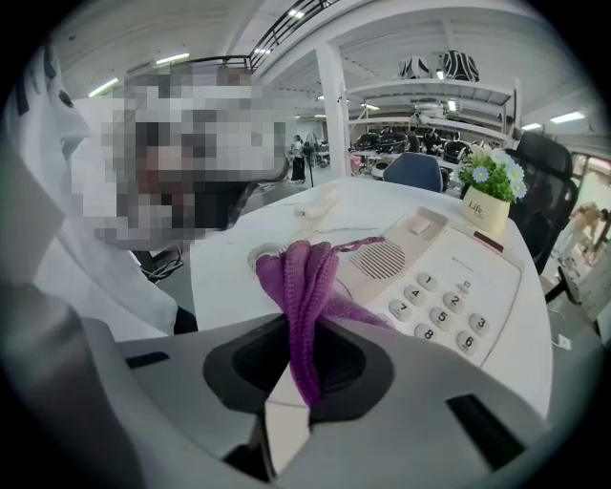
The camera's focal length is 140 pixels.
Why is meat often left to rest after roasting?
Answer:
Resting helps the meat keep more of its juices when it is cut.
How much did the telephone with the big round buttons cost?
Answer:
Can't tell from the photo
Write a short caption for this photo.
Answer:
Gripper holding purple fabric over a white table
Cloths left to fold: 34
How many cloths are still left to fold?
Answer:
34 cloths
Does the gap between the lens and the purple cloth at 304,277 exceed 2 inches? Yes or no?
Answer:
Yes
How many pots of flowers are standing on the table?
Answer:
One
